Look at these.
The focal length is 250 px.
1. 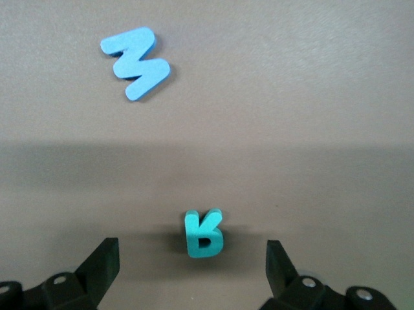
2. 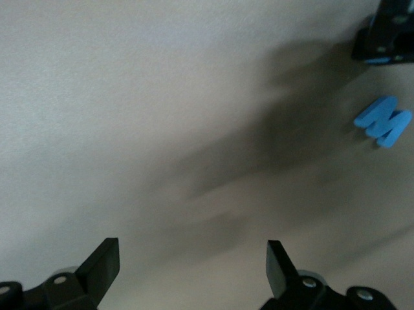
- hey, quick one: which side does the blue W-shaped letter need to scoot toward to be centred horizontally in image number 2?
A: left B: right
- A: left
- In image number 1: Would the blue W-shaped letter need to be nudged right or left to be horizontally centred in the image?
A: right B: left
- A: right
